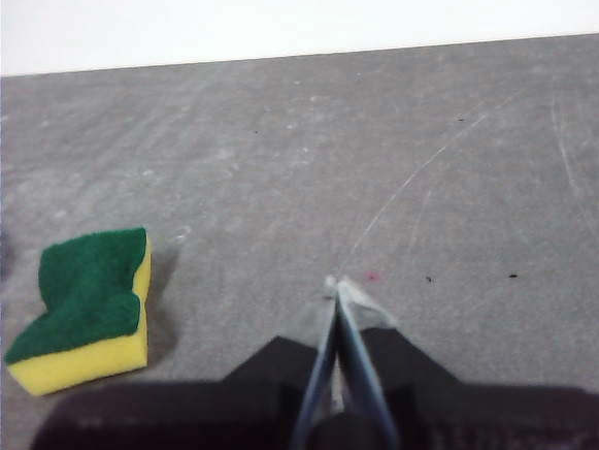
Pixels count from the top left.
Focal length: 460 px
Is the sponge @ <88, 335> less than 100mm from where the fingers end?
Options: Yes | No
No

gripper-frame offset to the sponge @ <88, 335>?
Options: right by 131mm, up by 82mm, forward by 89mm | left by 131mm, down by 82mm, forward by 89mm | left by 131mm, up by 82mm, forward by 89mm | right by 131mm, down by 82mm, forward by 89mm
left by 131mm, down by 82mm, forward by 89mm

